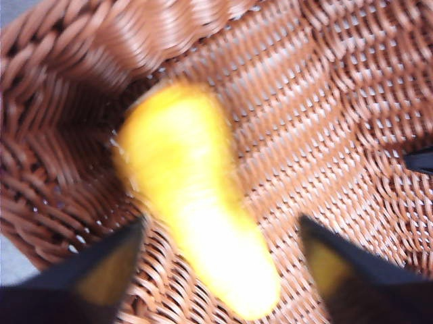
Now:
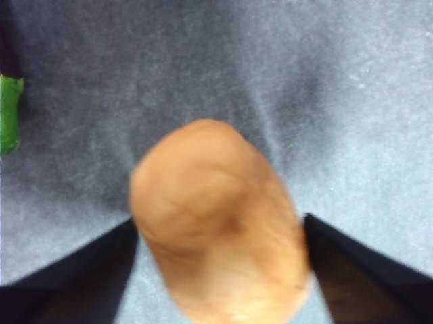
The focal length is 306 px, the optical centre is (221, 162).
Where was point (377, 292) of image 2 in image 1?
on the gripper
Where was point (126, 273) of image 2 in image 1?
on the gripper
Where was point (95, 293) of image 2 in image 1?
on the gripper
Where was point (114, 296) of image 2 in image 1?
on the gripper
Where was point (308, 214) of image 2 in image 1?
on the gripper
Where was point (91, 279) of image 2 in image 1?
on the gripper
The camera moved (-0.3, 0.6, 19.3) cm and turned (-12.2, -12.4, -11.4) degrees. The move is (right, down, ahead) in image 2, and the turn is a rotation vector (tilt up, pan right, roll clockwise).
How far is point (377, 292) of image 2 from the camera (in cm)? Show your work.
In image 1: it moves with the camera, so can't triangulate
Depth ≈ 8.2 cm
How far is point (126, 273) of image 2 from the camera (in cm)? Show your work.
In image 1: it moves with the camera, so can't triangulate
Depth ≈ 11.6 cm
